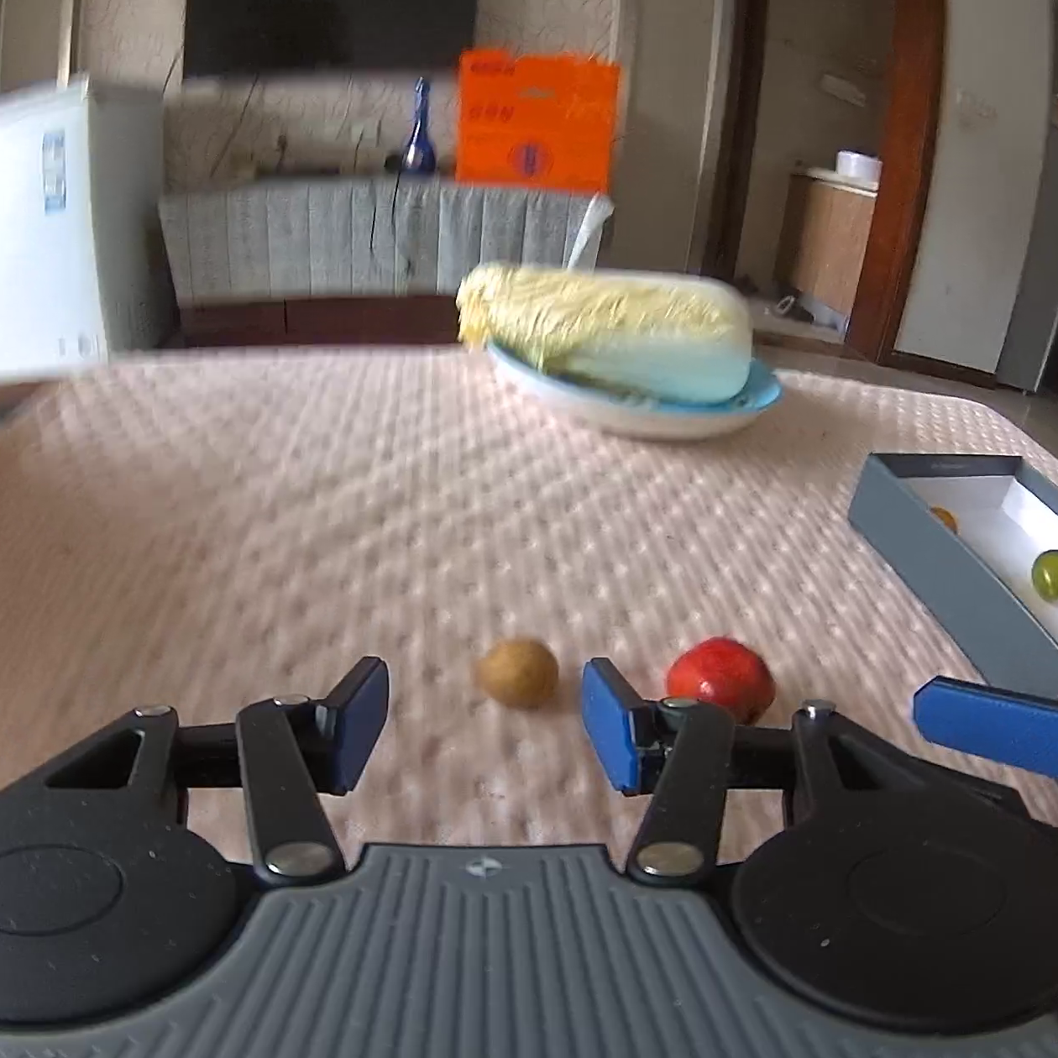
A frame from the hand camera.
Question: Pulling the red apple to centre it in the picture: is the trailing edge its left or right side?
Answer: right

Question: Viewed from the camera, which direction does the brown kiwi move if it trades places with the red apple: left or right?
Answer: right

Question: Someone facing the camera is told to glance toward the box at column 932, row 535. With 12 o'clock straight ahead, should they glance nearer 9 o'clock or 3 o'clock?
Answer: 9 o'clock

